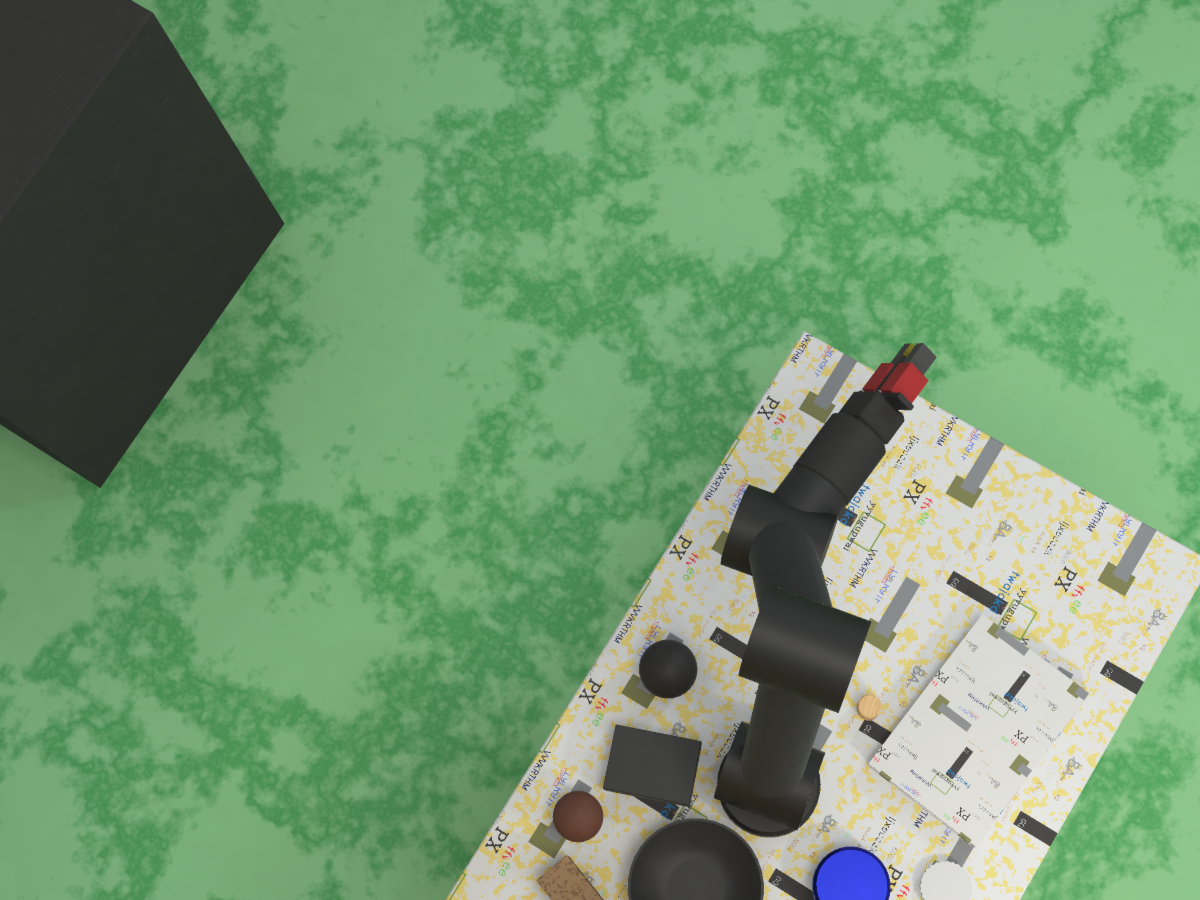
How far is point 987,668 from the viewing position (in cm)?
221.8

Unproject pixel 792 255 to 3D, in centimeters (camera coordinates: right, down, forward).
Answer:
(30.3, -30.6, 309.2)

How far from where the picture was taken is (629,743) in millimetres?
2220

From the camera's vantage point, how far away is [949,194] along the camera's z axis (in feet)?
10.168

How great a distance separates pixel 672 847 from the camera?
2.203 m

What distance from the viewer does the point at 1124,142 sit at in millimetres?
3100

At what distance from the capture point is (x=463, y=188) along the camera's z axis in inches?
124.53

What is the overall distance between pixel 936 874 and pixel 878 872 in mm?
69

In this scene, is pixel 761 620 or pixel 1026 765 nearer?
pixel 761 620

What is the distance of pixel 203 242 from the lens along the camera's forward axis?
2.941m

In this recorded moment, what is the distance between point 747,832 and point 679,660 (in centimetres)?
20.8

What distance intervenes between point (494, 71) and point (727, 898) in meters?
1.546

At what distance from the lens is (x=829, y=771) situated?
222.4cm

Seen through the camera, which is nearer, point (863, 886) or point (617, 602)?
point (863, 886)

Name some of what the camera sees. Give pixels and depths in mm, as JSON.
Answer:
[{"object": "ball", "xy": [668, 669], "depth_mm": 2200}]

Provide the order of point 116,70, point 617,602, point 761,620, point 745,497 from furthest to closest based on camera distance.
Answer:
point 617,602
point 116,70
point 745,497
point 761,620

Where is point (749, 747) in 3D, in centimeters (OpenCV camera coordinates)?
(15.1, 30.0, 198.2)

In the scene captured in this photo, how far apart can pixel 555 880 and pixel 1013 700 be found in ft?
1.804
